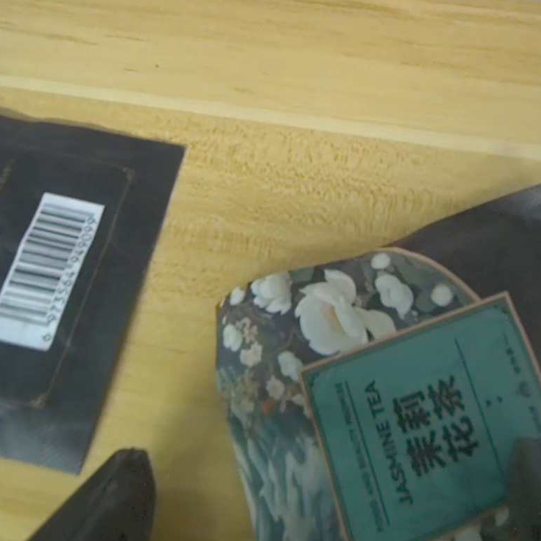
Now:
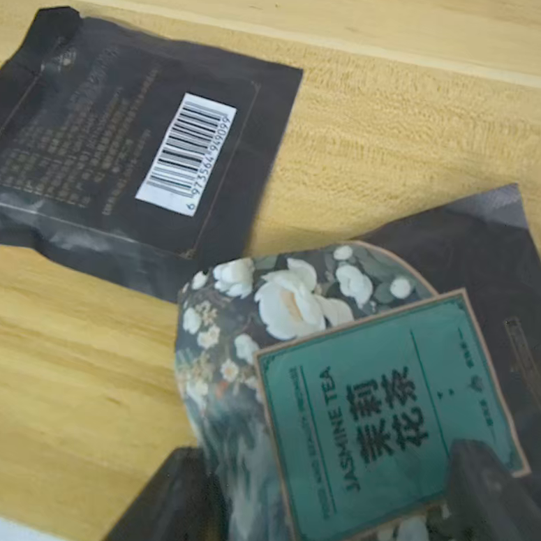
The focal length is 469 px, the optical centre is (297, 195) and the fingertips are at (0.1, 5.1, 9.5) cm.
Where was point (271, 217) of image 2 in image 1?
[141, 338]
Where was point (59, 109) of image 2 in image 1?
out of view
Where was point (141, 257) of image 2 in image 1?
out of view
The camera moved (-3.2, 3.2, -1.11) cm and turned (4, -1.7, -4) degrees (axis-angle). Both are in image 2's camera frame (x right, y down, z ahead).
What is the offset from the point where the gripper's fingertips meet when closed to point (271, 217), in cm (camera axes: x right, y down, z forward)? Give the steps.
Match in image 1: (141, 338)
Lens distortion: small
Without the rotation = (141, 338) rotated by (-4, 1.7, 4) degrees = (142, 362)
Shift in y = 362 − 217 = 145 px
Pixels from centre = 362 − 195 = 167 px
Depth = (focal length × move down − pixels from centre × move ahead) ÷ shift = (469 × 3.2 − 167 × (-1.11)) ÷ 145 = (1500.8 − (-185.37)) ÷ 145 = 1686.17 ÷ 145 = 11.6 cm
Right of the camera = (x − centre x) × depth ÷ focal length = (271 − 297) × 11.6 ÷ 469 = -0.6 cm
Down from the camera = (y − centre y) × depth ÷ focal length = (217 − 195) × 11.6 ÷ 469 = 0.5 cm
From the fingertips = (right, down, depth) − fingertips = (-0.6, 0.5, 11.6) − (0.1, 5.1, 9.5) = (-0.7, -4.6, 2.1) cm
If I closed now, would that point be between the fingertips? no
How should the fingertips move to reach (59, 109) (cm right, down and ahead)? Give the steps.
Match in image 1: out of view, so can't triangulate
Depth ≈ 13.4 cm
Right of the camera ≈ -6.8 cm
Down from the camera ≈ -2.3 cm
From the fingertips = (right, down, depth) − fingertips = (-6.8, -2.3, 13.4) − (0.1, 5.1, 9.5) = (-6.9, -7.4, 3.9) cm
If I closed now, would that point be between the fingertips? no
